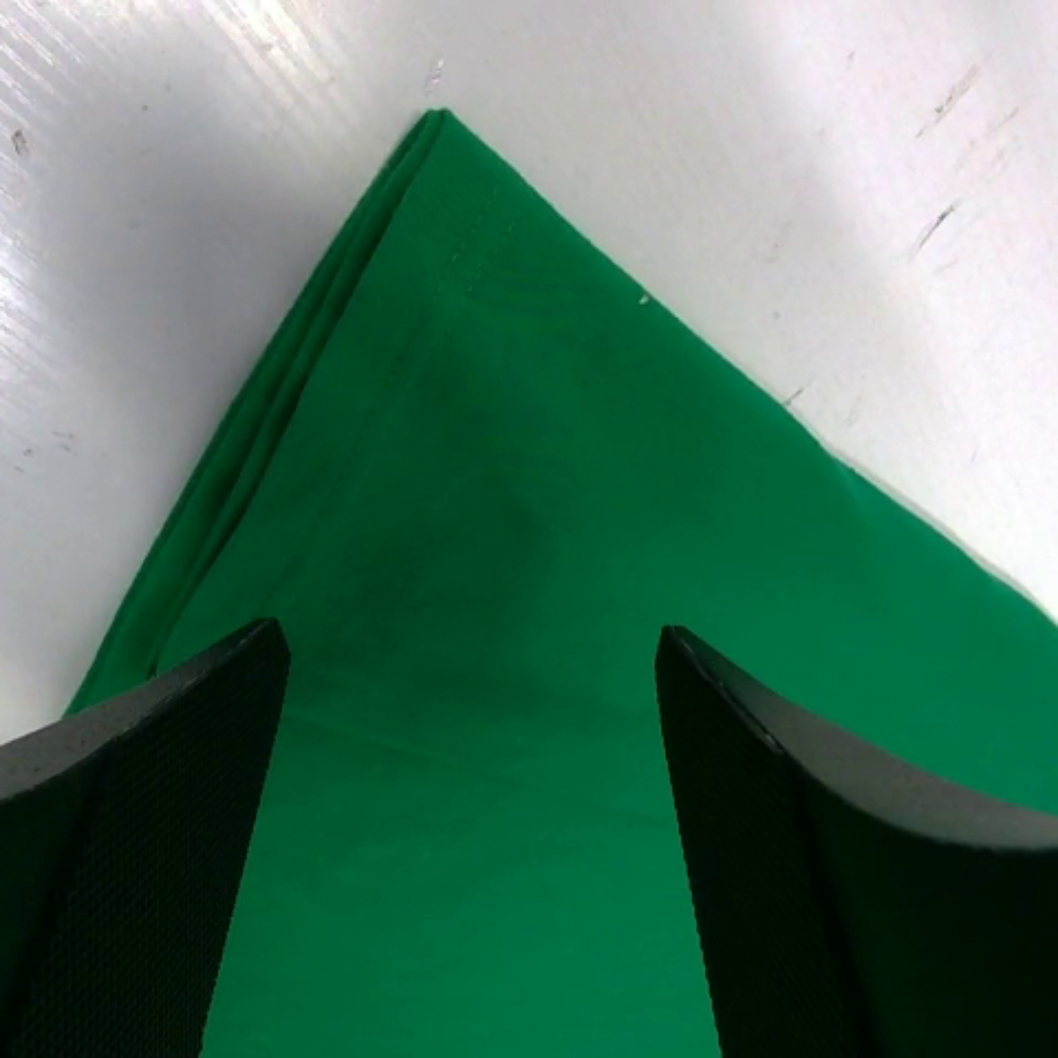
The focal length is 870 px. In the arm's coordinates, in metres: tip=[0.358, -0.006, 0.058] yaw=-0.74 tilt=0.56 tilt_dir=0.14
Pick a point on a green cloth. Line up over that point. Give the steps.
Green cloth: at (481, 472)
Where the gripper would land: (391, 523)
Gap right in the image ≈ 0.020 m
Gap up in the image ≈ 0.009 m
Image right, in the arm's axes = (cos(yaw), sin(yaw)) = (cos(-0.74), sin(-0.74)) = (0.738, -0.674)
Image up, in the arm's axes = (-sin(yaw), cos(yaw)) = (0.674, 0.738)
Move = gap right × image right + gap up × image up = 0.020 × (0.738, -0.674) + 0.009 × (0.674, 0.738) = (0.021, -0.007) m
New position = tip + move = (0.358, -0.006) + (0.021, -0.007) = (0.379, -0.013) m
Distance to move = √(0.021² + (-0.007)²) = 0.022 m
Lined up before moving (within 0.02 m)? 0.022 ≥ 0.02, so no
